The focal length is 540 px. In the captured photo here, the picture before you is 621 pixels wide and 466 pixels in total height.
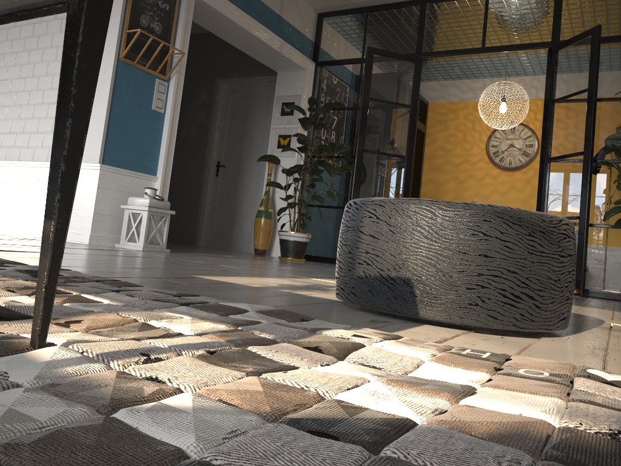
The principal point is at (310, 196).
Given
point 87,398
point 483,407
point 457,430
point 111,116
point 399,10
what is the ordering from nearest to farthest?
point 87,398, point 457,430, point 483,407, point 111,116, point 399,10

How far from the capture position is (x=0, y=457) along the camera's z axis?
34 cm

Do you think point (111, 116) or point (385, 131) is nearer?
point (111, 116)

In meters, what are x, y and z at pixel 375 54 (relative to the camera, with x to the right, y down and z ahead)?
(0.68, -1.49, 5.66)

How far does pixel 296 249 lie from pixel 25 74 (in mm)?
2893

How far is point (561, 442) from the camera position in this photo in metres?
0.51

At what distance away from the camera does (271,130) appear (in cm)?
649

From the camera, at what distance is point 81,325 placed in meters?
0.82

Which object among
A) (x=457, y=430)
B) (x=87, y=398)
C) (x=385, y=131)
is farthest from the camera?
(x=385, y=131)

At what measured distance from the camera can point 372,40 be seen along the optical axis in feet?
20.2

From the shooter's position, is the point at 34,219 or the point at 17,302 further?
the point at 34,219

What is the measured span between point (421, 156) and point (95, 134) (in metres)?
5.44

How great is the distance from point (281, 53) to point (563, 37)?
284 centimetres

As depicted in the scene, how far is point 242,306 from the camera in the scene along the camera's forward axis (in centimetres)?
118

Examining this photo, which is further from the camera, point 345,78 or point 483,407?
point 345,78

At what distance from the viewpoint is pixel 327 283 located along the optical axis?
2681mm

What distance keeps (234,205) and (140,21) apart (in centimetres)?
326

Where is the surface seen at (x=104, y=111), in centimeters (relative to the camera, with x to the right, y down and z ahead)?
(-153, -63, 398)

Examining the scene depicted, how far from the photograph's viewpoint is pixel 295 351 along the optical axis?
31.9 inches

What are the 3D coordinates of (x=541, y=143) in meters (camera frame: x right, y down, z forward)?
(2.20, -0.50, 5.09)

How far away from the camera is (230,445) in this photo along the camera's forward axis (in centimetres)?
41

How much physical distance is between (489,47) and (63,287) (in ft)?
17.0

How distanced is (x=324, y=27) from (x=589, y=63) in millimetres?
3041
